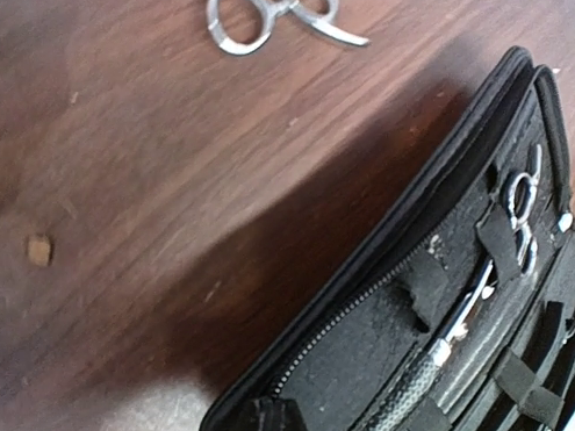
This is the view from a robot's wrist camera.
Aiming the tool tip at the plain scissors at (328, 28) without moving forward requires 23 millimeters right and 96 millimeters up.
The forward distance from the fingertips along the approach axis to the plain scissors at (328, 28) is 101 millimeters.
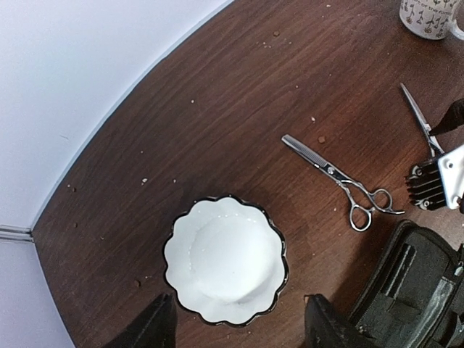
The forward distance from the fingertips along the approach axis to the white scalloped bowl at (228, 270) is 141 millimeters.
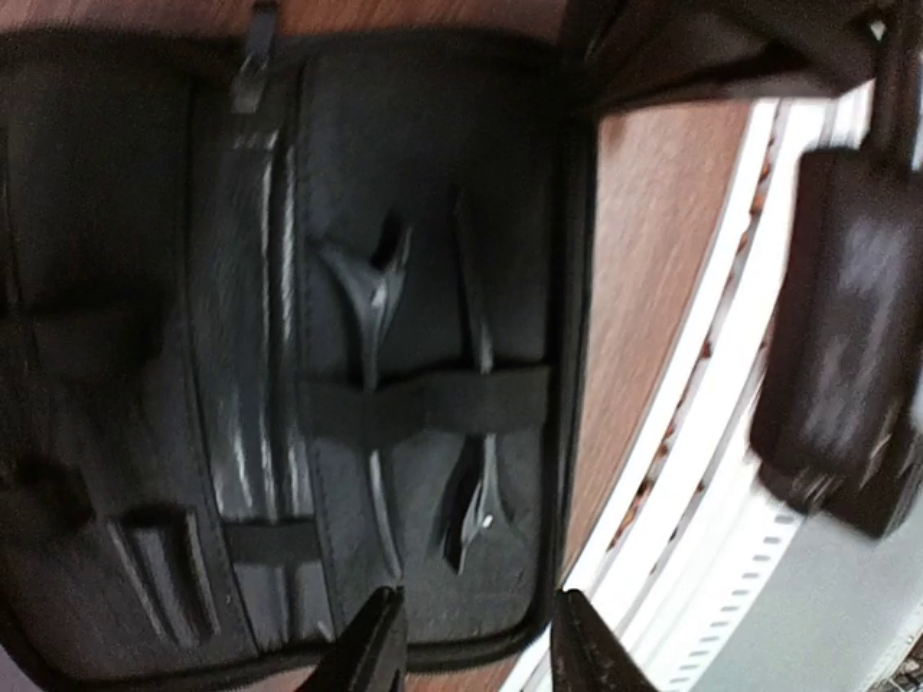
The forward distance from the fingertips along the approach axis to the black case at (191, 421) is 43 millimeters.
